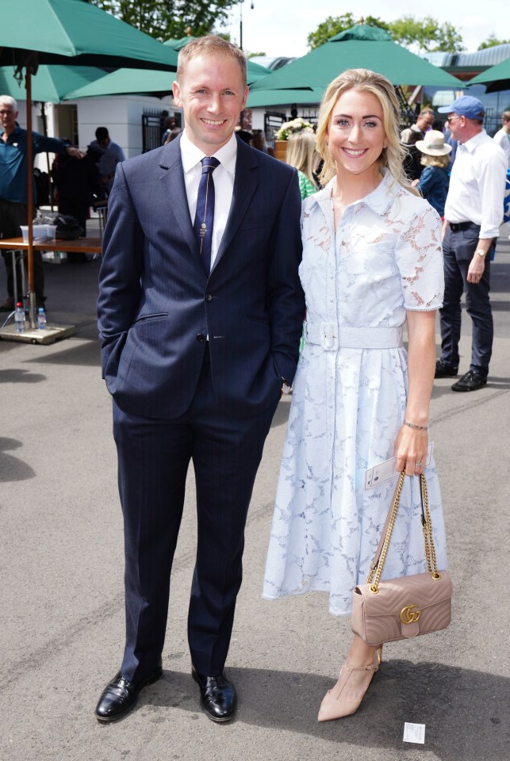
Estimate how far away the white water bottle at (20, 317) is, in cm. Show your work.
Opposite edges: (18, 301), (21, 332)
Physical size ~ 31.4 cm
Size in pixels = sqrt((21 - 18)**2 + (332 - 301)**2) = 31 px
Focal length ~ 840 px
Distance from the camera = focal length * physical size / size in pixels = 840 * 31.4 / 31 = 850.8 cm
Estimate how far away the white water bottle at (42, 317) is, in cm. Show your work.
Opposite edges: (41, 307), (41, 329)
Physical size ~ 22.8 cm
Size in pixels = 329 - 307 = 22 px
Distance from the camera = focal length * physical size / size in pixels = 840 * 22.8 / 22 = 870.5 cm
